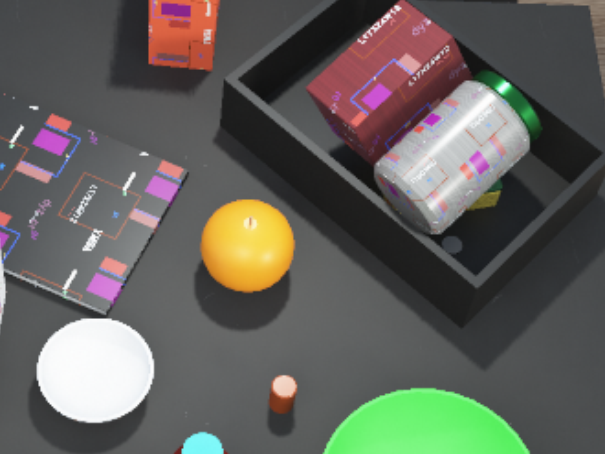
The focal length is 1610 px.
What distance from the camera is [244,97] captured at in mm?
1441

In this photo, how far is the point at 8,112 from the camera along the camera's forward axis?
58.41 inches

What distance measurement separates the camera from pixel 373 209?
4.598ft

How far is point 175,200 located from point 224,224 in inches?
4.11

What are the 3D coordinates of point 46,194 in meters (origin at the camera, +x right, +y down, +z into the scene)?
(-0.227, -0.029, 1.442)

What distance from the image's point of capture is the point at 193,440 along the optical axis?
1220 mm

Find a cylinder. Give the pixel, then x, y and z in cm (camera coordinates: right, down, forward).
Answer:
(283, 394), at (-1.6, 13.9, 133.8)

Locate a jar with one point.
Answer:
[457,152]

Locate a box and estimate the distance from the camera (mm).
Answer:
[389,81], 1395 mm

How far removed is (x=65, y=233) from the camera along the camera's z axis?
1424mm

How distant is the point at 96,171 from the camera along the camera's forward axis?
4.789 feet

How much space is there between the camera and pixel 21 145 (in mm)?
1467

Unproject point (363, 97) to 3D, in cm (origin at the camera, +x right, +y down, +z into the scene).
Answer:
(5.3, -11.2, 139.6)

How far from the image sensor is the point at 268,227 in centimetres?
137.4
